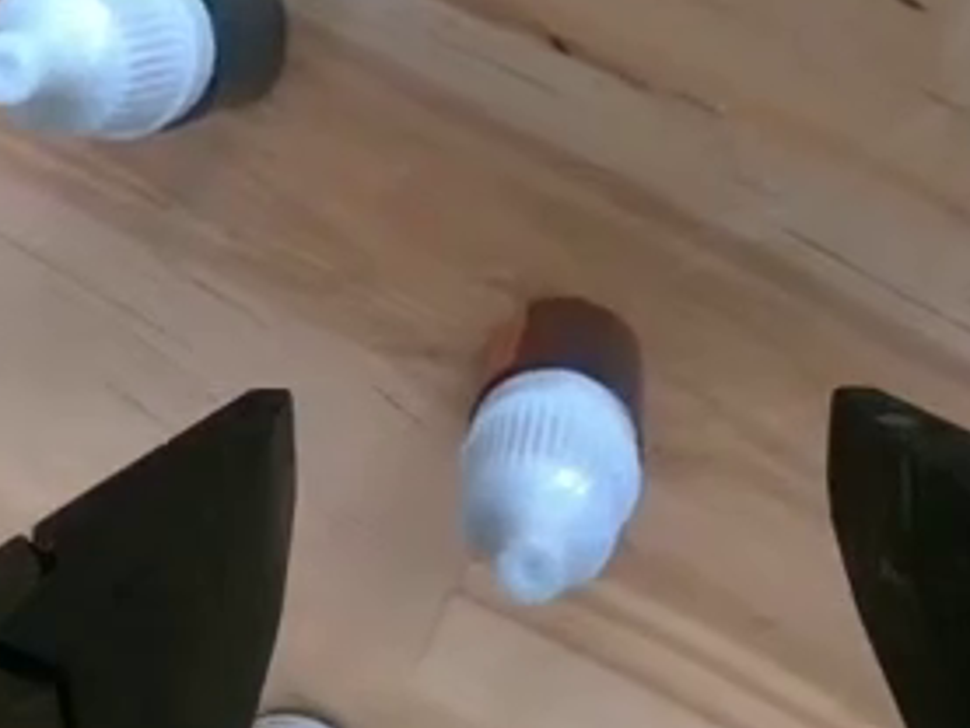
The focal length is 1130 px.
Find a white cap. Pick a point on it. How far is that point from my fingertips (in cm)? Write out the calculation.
Where the fingertips would meet: pixel (576, 435), depth ≈ 10.9 cm
White cap: pixel (555, 460), depth ≈ 10.4 cm
Ahead = object depth - fingertip depth = 10.4 - 10.9 = -0.5 cm
Right of the fingertips ≈ -0.2 cm
Down from the fingertips ≈ 0.1 cm
Total distance = √(ahead² + right² + down²) = √((-0.5)² + (-0.2)² + 0.1²) = 0.5 cm
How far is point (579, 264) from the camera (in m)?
0.136
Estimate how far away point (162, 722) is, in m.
0.072
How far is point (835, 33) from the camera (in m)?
0.126
